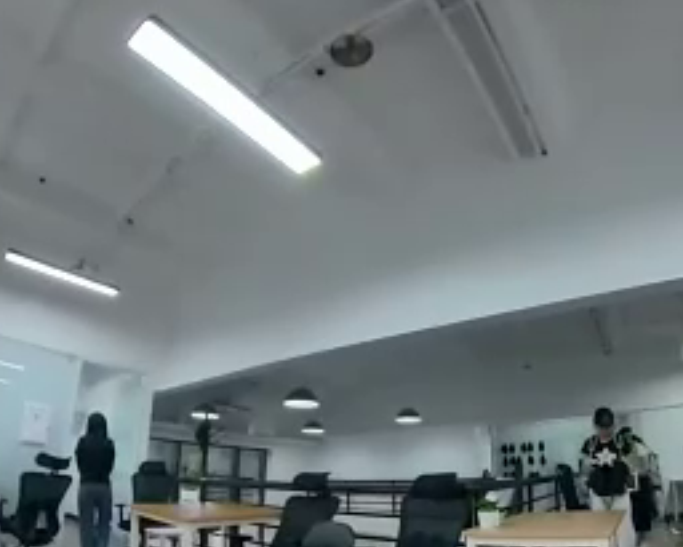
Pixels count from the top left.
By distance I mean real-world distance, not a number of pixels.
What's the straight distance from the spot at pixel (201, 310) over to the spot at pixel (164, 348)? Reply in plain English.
A string stretched from the spot at pixel (201, 310) to the spot at pixel (164, 348) would measure 3.4 feet.
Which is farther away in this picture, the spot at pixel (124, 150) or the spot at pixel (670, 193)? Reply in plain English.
Between the spot at pixel (124, 150) and the spot at pixel (670, 193), the greater distance from the camera belongs to the spot at pixel (124, 150).
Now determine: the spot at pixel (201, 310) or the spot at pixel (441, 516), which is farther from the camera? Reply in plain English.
Of the two, the spot at pixel (201, 310) and the spot at pixel (441, 516), the farther is the spot at pixel (201, 310).
